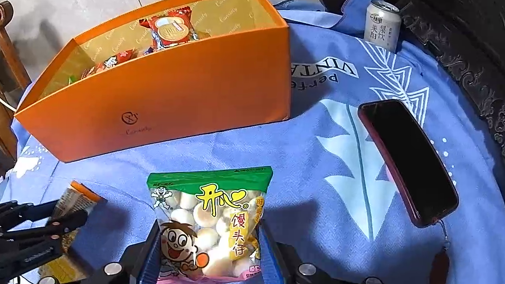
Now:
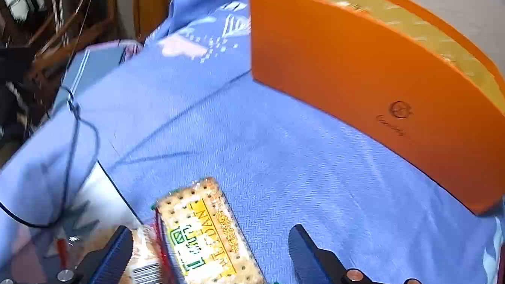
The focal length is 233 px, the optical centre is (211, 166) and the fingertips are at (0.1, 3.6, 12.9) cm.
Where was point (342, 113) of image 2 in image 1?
[112, 147]
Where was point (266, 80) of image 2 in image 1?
[68, 159]
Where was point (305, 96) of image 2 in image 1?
[90, 153]
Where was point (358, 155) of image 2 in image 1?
[133, 165]
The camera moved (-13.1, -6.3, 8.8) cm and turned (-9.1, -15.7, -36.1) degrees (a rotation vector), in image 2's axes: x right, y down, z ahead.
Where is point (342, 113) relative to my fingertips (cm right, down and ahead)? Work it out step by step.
Match in image 1: (112, 147)
Lens distortion: too large to triangulate
Depth: about 20.2 cm
Right of the camera: about 13.1 cm
Down from the camera: about -5.2 cm
Offset = (right, down, depth) - fingertips = (13.1, -5.2, 20.2) - (0.1, 3.6, 12.9) = (13.0, -8.8, 7.3) cm
Would closing now pinch that exact spot? no
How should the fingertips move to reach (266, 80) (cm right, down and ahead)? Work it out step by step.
Match in image 1: (68, 159)
Lens distortion: too large to triangulate
Depth: about 24.0 cm
Right of the camera: about 6.1 cm
Down from the camera: about -9.5 cm
Offset = (right, down, depth) - fingertips = (6.1, -9.5, 24.0) - (0.1, 3.6, 12.9) = (6.0, -13.1, 11.1) cm
Would closing now pinch that exact spot? no
